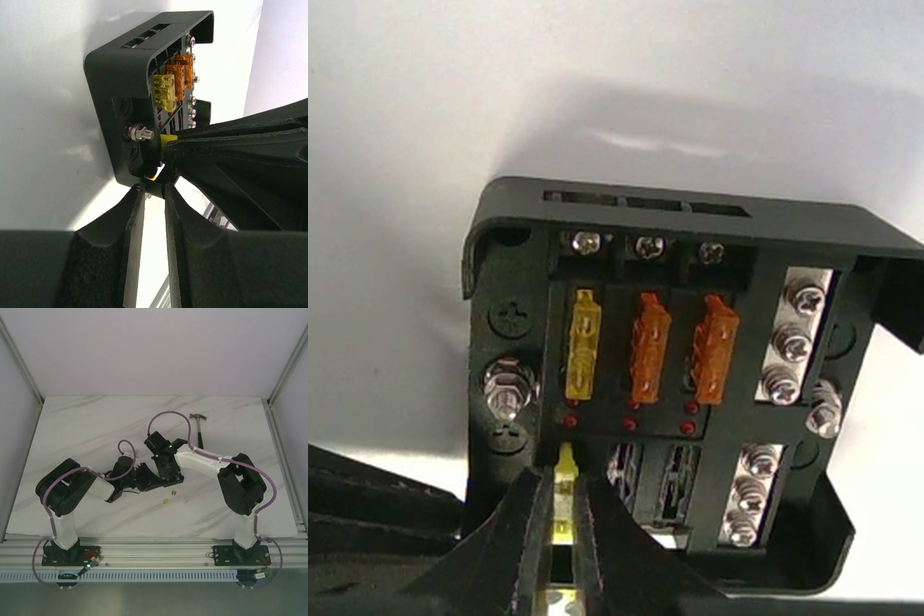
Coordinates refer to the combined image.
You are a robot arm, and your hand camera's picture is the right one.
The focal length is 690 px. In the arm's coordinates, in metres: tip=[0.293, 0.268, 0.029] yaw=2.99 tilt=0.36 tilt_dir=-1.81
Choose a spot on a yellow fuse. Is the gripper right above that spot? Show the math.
Yellow fuse: at (567, 468)
Going straight down, the gripper lands at: (548, 481)
Gap right in the picture ≈ 0.004 m
Gap up in the picture ≈ 0.005 m
Picture right, in the arm's axes = (cos(yaw), sin(yaw)) = (cos(2.99), sin(2.99)) = (-0.989, 0.151)
Picture up, in the arm's axes = (-sin(yaw), cos(yaw)) = (-0.151, -0.989)
Move = gap right * picture right + gap up * picture up = 0.004 * (-0.989, 0.151) + 0.005 * (-0.151, -0.989) = (-0.005, -0.004) m
Target = tip + move = (0.293, 0.268) + (-0.005, -0.004) = (0.288, 0.264) m
Length of the move = sqrt((-0.005)^2 + (-0.004)^2) = 0.006 m
Lined up (within 0.02 m)? 0.006 < 0.02, so yes
